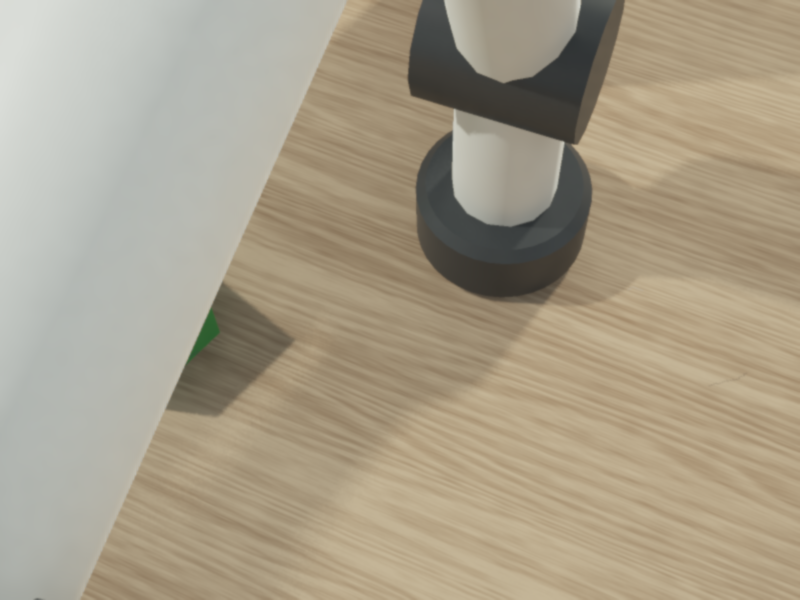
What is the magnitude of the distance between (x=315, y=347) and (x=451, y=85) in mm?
137

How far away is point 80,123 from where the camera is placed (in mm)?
130

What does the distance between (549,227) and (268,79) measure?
1.078 ft

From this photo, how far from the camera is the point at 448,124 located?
532 millimetres

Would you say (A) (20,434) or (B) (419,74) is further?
(B) (419,74)

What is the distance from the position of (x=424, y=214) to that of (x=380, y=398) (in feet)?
0.247

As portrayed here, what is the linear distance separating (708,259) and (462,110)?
0.150 m

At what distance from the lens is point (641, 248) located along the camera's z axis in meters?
0.499

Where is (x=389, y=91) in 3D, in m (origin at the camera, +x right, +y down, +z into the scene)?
(-0.005, -0.096, 0.542)

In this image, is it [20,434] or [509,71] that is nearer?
[20,434]

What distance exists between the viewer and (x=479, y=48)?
0.362 m

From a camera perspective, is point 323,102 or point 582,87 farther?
point 323,102

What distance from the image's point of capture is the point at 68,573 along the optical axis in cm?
13.4

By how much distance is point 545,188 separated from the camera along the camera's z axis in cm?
45.2

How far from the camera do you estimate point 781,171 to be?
51.6 cm

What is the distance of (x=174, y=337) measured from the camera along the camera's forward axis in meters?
0.141

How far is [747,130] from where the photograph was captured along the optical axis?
0.527 m

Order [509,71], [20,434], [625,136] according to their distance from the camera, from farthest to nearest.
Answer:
[625,136] → [509,71] → [20,434]

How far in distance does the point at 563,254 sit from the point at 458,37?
5.08 inches

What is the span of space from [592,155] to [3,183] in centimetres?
41.8

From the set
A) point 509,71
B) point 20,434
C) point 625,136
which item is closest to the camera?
point 20,434

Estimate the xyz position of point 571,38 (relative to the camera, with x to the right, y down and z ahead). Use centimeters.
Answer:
(5.4, -8.2, 37.2)

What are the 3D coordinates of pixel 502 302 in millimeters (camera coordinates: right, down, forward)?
(42, 1, 488)
